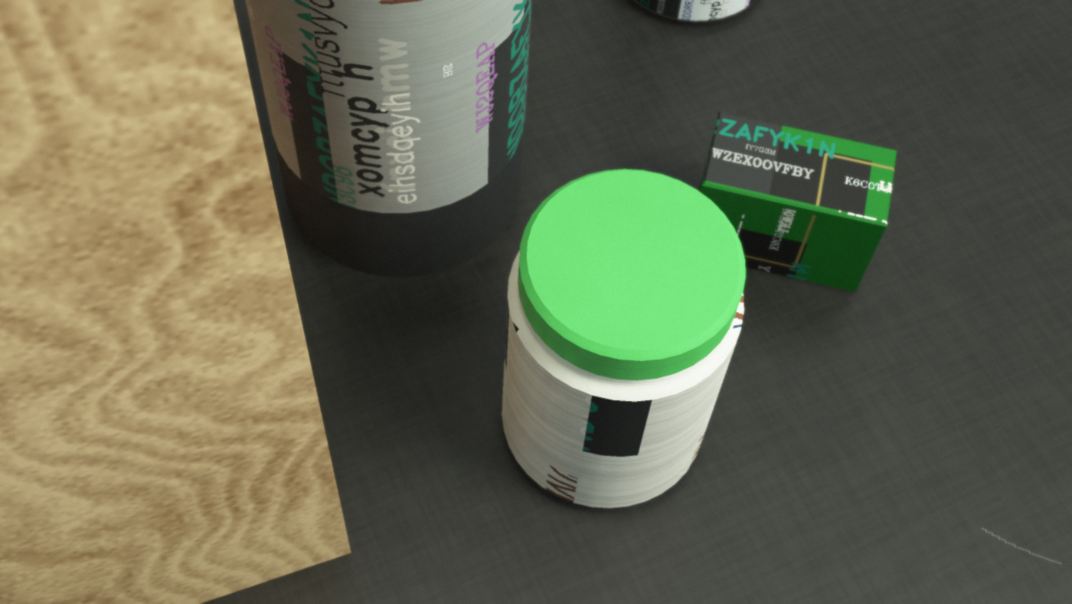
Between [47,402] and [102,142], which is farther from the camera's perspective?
[47,402]

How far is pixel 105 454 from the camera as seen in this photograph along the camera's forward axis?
316mm

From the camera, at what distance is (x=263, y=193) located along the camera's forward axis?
25.6 cm

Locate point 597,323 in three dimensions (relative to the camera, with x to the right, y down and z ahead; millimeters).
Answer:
(16, 6, 353)

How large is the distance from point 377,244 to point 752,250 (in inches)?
5.20

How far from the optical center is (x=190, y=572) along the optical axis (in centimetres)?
39.1

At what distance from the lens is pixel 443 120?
407 mm

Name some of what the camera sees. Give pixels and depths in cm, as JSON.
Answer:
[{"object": "jar", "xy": [619, 335], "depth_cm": 35.1}]

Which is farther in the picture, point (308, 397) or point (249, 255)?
point (308, 397)

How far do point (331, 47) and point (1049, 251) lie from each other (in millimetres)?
279

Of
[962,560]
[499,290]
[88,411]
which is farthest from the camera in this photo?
[499,290]

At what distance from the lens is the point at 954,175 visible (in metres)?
0.511

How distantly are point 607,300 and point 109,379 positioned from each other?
0.131 metres

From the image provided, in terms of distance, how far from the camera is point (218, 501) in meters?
0.359

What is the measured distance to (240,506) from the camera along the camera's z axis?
0.366 metres

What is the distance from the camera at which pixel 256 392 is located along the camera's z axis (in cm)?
31.8

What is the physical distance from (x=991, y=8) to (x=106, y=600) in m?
0.413

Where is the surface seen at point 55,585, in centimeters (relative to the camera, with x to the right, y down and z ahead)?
(-13.1, 7.7, 36.5)
